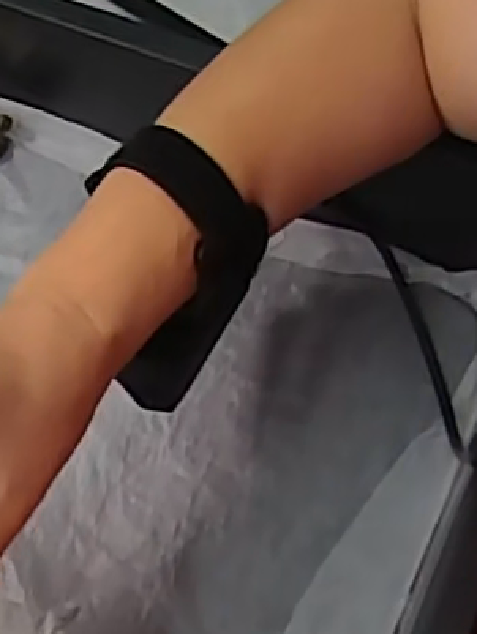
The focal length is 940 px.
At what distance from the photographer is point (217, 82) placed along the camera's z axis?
34.2 cm

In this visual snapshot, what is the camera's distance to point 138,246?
0.32m

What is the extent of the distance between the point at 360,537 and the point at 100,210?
6.91 inches

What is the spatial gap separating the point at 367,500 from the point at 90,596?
0.12m

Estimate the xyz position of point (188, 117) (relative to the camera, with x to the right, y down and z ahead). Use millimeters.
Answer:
(-18, -73, 341)

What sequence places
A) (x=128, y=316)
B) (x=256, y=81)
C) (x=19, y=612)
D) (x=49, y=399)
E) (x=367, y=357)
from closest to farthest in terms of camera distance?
(x=49, y=399) < (x=128, y=316) < (x=256, y=81) < (x=19, y=612) < (x=367, y=357)

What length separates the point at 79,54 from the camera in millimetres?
481

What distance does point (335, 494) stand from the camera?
1.341ft

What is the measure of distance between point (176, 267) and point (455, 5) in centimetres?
13.6

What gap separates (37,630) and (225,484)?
9.6cm

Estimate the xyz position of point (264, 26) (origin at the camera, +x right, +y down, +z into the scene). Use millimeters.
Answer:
(10, -110, 347)

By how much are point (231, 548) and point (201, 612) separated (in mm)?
28

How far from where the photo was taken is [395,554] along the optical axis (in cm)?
39.1

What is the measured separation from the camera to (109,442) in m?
0.43

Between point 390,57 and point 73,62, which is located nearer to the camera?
point 390,57

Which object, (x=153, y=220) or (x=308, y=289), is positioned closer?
(x=153, y=220)

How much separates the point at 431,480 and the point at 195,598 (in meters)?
0.11

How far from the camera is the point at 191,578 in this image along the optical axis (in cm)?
39.4

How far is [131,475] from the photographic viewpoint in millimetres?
419

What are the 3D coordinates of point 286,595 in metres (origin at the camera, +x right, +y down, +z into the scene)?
(0.019, 0.111, 0.388)

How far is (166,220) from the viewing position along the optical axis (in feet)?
1.06

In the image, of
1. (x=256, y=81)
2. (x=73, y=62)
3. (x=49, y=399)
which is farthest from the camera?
(x=73, y=62)

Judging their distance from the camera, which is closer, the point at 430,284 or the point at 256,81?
the point at 256,81
